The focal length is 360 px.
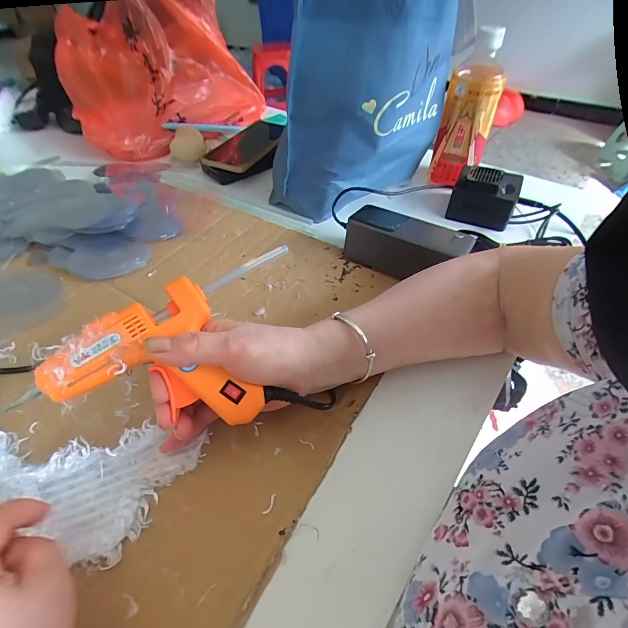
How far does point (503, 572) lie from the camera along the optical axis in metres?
0.172

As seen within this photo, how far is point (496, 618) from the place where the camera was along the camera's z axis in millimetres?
159

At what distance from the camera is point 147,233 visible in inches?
17.56

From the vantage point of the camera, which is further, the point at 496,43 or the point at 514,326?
the point at 496,43

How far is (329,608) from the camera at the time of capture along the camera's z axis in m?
0.214

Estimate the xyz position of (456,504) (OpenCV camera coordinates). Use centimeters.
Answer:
(8.7, 11.7, 21.9)

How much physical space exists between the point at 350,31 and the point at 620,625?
0.472m

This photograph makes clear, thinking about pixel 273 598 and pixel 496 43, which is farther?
pixel 496 43

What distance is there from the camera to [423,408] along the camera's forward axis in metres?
0.299

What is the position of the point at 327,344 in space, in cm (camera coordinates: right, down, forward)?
(1.0, 2.3, 26.7)

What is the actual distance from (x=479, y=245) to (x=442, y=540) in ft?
0.964

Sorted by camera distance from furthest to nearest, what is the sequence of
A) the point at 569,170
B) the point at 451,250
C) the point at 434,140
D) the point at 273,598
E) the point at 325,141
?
the point at 569,170 → the point at 434,140 → the point at 325,141 → the point at 451,250 → the point at 273,598

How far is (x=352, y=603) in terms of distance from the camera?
0.703 ft

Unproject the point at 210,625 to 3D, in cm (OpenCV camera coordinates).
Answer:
(-6.0, 18.1, 20.6)

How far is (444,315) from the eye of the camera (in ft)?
0.953

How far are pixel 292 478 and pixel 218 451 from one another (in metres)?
0.060

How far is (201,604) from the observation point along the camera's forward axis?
0.211 meters

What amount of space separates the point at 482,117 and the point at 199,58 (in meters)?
0.558

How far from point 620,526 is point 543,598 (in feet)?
0.153

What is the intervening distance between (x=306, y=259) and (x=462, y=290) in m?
0.190

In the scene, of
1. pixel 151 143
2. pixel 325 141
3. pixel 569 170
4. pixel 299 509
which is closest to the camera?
pixel 299 509

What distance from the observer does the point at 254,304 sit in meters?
0.374
